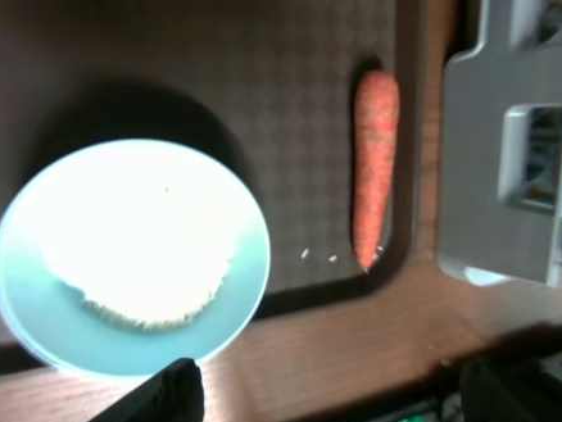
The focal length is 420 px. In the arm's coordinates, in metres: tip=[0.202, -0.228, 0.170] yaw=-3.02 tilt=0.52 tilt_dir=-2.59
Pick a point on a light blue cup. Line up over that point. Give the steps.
Light blue cup: pixel (73, 340)
Spot straight below the gripper: (192, 226)
Offset right in the picture ≈ -0.065 m
Offset up in the picture ≈ -0.046 m
Picture right, in the arm's axes = (cos(yaw), sin(yaw)) = (cos(-3.02), sin(-3.02)) = (-0.993, -0.121)
Picture up, in the arm's axes = (-sin(yaw), cos(yaw)) = (0.121, -0.993)
Move = offset right · picture right + offset up · picture up = -0.065 · (-0.993, -0.121) + (-0.046) · (0.121, -0.993) = (0.059, 0.054) m
Goal = tip + move = (0.202, -0.228) + (0.059, 0.054) = (0.261, -0.174) m
Distance to move = √(0.059² + 0.054²) = 0.080 m
Lined up before moving (within 0.02 m)? 0.080 ≥ 0.02, so no
